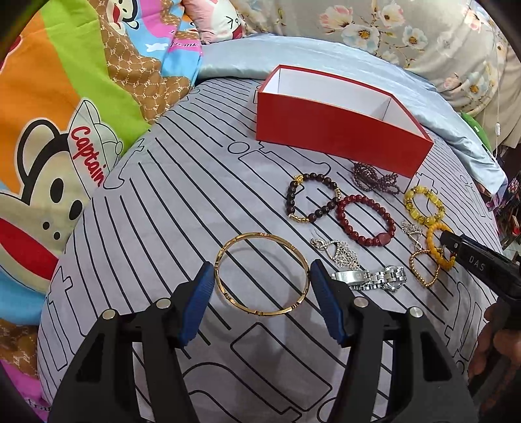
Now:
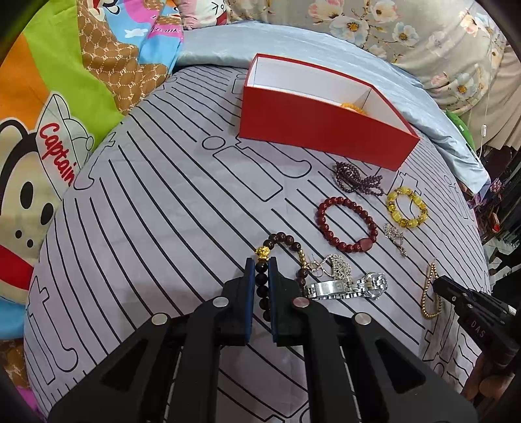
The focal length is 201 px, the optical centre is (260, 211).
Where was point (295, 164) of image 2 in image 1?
[315, 166]
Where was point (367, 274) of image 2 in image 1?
[386, 267]
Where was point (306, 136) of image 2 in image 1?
[324, 139]
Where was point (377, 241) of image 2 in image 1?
[395, 236]
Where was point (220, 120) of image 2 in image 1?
[244, 127]
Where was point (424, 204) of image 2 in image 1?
[441, 202]
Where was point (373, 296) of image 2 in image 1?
[393, 288]
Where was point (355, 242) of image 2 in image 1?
[374, 237]
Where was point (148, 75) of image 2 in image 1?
[172, 87]
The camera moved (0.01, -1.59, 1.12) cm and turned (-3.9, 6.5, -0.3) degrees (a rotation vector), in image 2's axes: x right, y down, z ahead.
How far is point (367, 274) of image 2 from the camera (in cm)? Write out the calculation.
Same point in image 1: (386, 267)
Lens distortion: too large to triangulate
Estimated depth ≈ 15.3 cm
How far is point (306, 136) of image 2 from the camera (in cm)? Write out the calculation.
Same point in image 1: (324, 139)
Lens distortion: too large to triangulate
Estimated depth ≈ 21.2 cm
